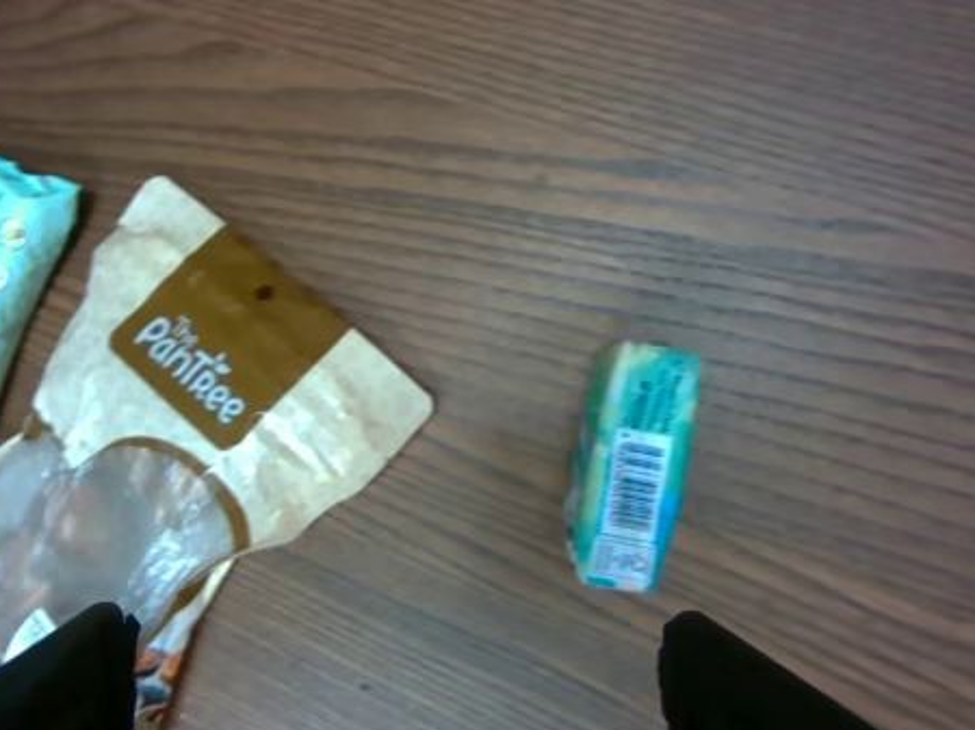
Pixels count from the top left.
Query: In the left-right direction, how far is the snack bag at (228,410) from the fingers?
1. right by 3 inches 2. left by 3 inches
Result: 2.
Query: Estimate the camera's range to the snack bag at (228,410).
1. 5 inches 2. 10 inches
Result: 2.
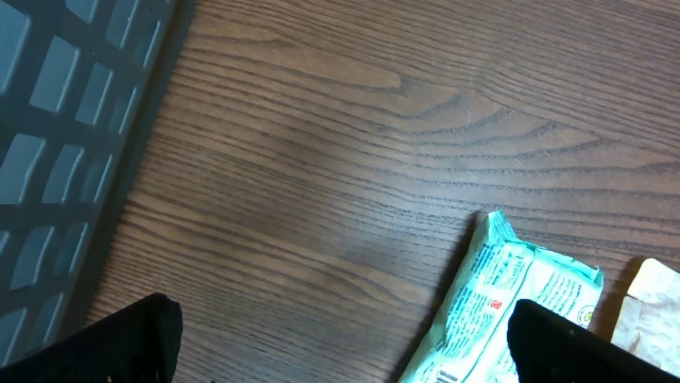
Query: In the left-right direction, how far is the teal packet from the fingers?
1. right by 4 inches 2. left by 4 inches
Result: 1.
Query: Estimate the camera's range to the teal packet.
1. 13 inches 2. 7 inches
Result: 2.
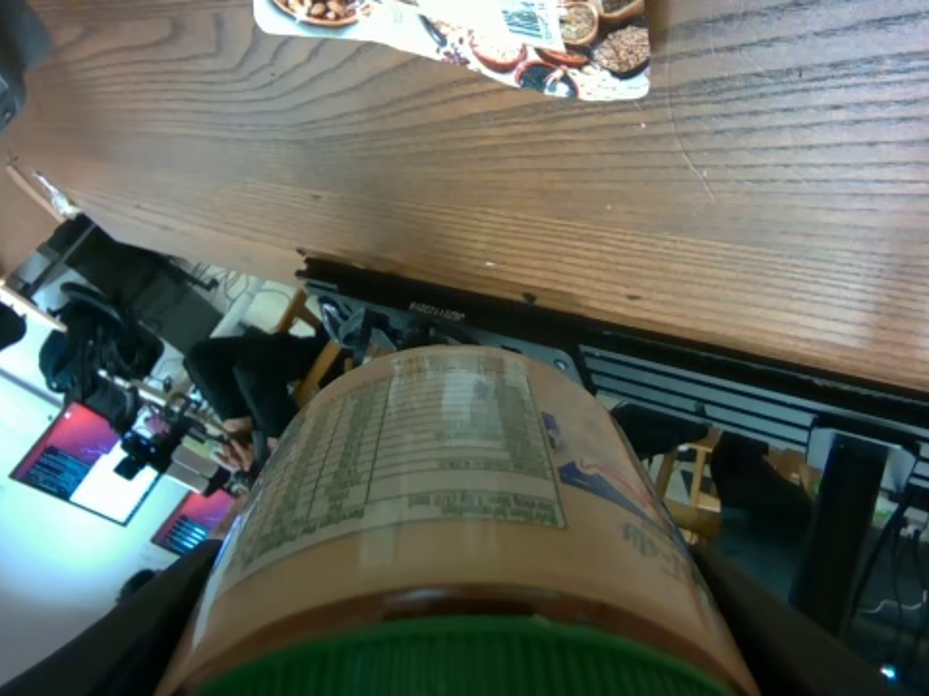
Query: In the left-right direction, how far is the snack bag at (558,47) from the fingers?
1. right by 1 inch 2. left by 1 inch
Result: 1.
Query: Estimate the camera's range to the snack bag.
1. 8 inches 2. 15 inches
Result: 1.
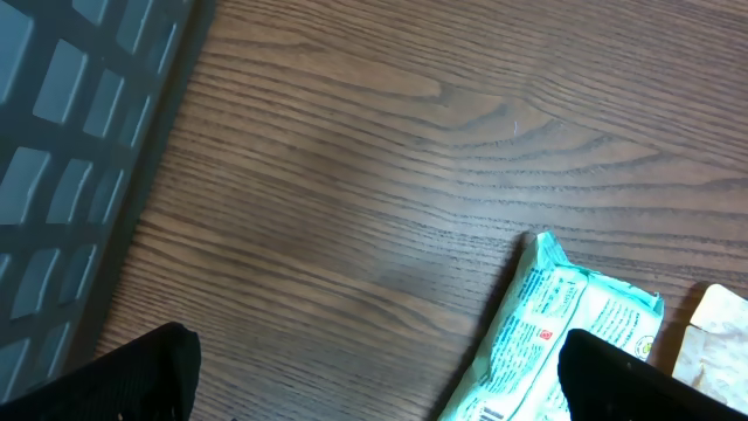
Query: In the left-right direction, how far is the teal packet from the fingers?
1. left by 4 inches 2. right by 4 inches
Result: 2.
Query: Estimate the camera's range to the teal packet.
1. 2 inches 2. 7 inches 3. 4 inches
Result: 2.
